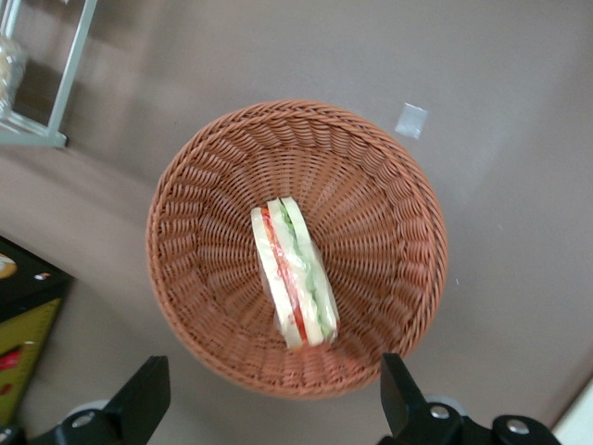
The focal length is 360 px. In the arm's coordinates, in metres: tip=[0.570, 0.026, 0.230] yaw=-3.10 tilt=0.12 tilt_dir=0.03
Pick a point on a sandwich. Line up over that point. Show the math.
Sandwich: at (294, 274)
Spot straight below the gripper: (306, 257)
Offset right in the image ≈ -0.010 m
Offset up in the image ≈ -0.012 m
Image right, in the arm's axes = (cos(yaw), sin(yaw)) = (cos(-3.10), sin(-3.10)) = (-0.999, -0.042)
Image up, in the arm's axes = (-sin(yaw), cos(yaw)) = (0.042, -0.999)
Move = offset right · image right + offset up · image up = -0.010 · (-0.999, -0.042) + (-0.012) · (0.042, -0.999) = (0.009, 0.012) m
Goal = tip + move = (0.570, 0.026) + (0.009, 0.012) = (0.579, 0.038) m
Length of the move = √(0.009² + 0.012²) = 0.015 m
Lined up before moving (within 0.02 m)? 0.015 < 0.02, so yes
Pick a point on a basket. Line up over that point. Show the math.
Basket: at (208, 212)
Spot straight below the gripper: (306, 257)
Offset right in the image ≈ -0.115 m
Offset up in the image ≈ 0.032 m
Image right, in the arm's axes = (cos(yaw), sin(yaw)) = (cos(-3.10), sin(-3.10)) = (-0.999, -0.042)
Image up, in the arm's axes = (-sin(yaw), cos(yaw)) = (0.042, -0.999)
Move = offset right · image right + offset up · image up = -0.115 · (-0.999, -0.042) + 0.032 · (0.042, -0.999) = (0.116, -0.027) m
Goal = tip + move = (0.570, 0.026) + (0.116, -0.027) = (0.686, -0.001) m
Length of the move = √(0.116² + (-0.027)²) = 0.119 m
Lined up before moving (within 0.02 m)? 0.119 ≥ 0.02, so no
